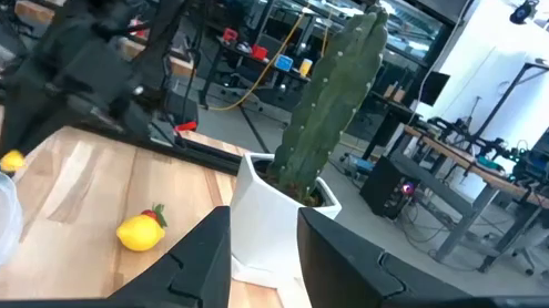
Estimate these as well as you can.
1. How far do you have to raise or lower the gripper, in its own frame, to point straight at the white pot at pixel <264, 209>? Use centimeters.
Down: 15.4 cm
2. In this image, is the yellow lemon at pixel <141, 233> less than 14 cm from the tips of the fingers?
No
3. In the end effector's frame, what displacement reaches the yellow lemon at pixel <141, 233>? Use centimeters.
Left: 12.7 cm / down: 17.6 cm / forward: 27.6 cm
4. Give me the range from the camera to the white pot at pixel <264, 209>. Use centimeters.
43.8 cm
